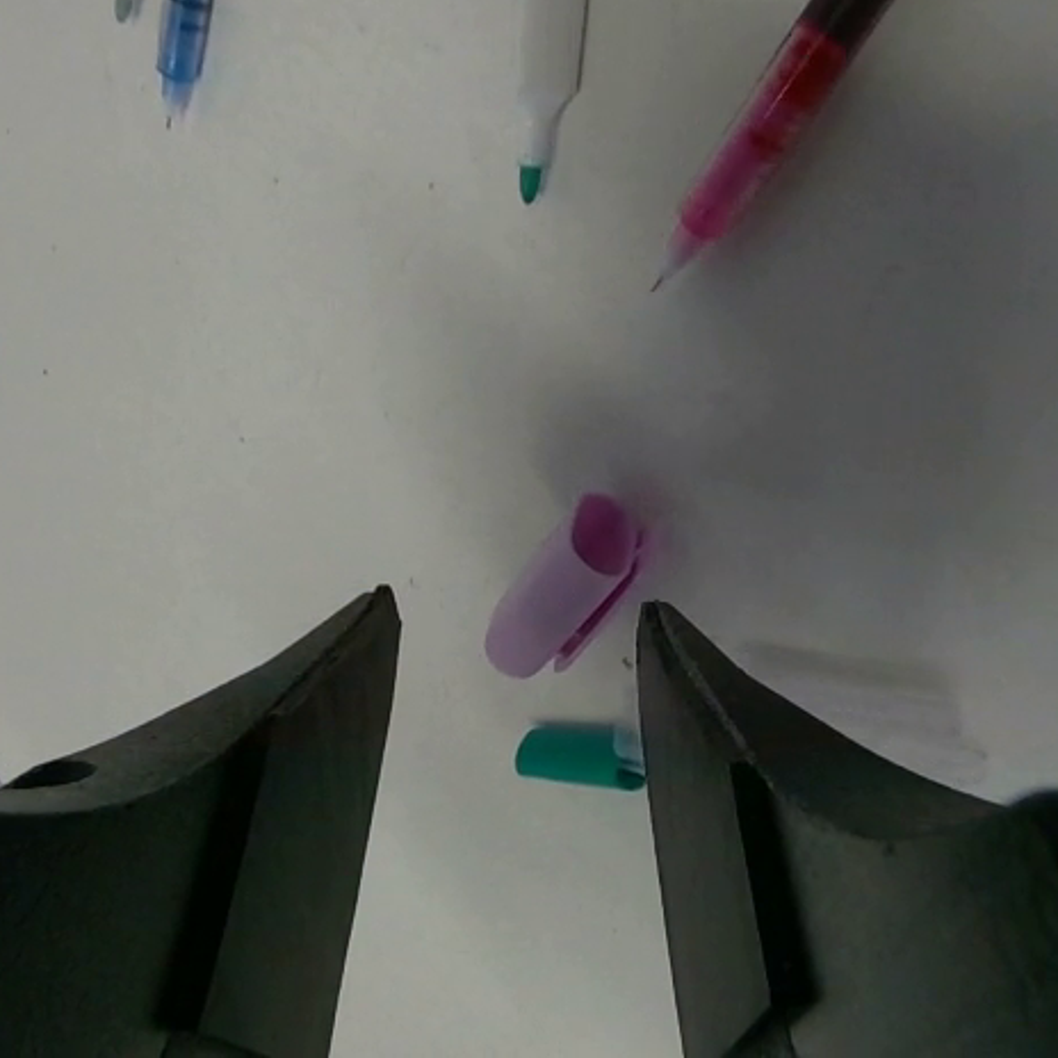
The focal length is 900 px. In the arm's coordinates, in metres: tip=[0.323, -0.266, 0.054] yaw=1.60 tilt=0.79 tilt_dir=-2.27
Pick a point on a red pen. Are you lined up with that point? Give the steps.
Red pen: at (860, 3)
Going straight down, the gripper lands at: (614, 562)
Error right in the picture ~ 0.032 m
Error up in the picture ~ 0.093 m
Picture right, in the arm's axes = (cos(yaw), sin(yaw)) = (cos(1.60), sin(1.60)) = (-0.029, 1.000)
Picture up, in the arm's axes = (-sin(yaw), cos(yaw)) = (-1.000, -0.029)
Move = error right * picture right + error up * picture up = 0.032 * (-0.029, 1.000) + 0.093 * (-1.000, -0.029) = (-0.094, 0.029) m
Goal = tip + move = (0.323, -0.266) + (-0.094, 0.029) = (0.229, -0.237) m
Distance to move = sqrt((-0.094)**2 + 0.029**2) = 0.098 m
Lined up (within 0.02 m)? 0.098 >= 0.02, so no
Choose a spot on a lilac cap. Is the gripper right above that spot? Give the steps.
Lilac cap: at (566, 591)
Going straight down, the gripper lands at: (614, 562)
Error right in the picture ~ -0.008 m
Error up in the picture ~ -0.007 m
Picture right, in the arm's axes = (cos(yaw), sin(yaw)) = (cos(1.60), sin(1.60)) = (-0.029, 1.000)
Picture up, in the arm's axes = (-sin(yaw), cos(yaw)) = (-1.000, -0.029)
Move = error right * picture right + error up * picture up = -0.008 * (-0.029, 1.000) + (-0.007) * (-1.000, -0.029) = (0.007, -0.008) m
Goal = tip + move = (0.323, -0.266) + (0.007, -0.008) = (0.330, -0.274) m
Distance to move = sqrt(0.007**2 + (-0.008)**2) = 0.011 m
Lined up (within 0.02 m)? 0.011 < 0.02, so yes
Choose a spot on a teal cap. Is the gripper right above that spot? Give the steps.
Teal cap: at (557, 751)
Going straight down, the gripper lands at: (614, 562)
Error right in the picture ~ -0.019 m
Error up in the picture ~ -0.056 m
Picture right, in the arm's axes = (cos(yaw), sin(yaw)) = (cos(1.60), sin(1.60)) = (-0.029, 1.000)
Picture up, in the arm's axes = (-sin(yaw), cos(yaw)) = (-1.000, -0.029)
Move = error right * picture right + error up * picture up = -0.019 * (-0.029, 1.000) + (-0.056) * (-1.000, -0.029) = (0.057, -0.017) m
Goal = tip + move = (0.323, -0.266) + (0.057, -0.017) = (0.380, -0.283) m
Distance to move = sqrt(0.057**2 + (-0.017)**2) = 0.059 m
Lined up (within 0.02 m)? 0.059 >= 0.02, so no
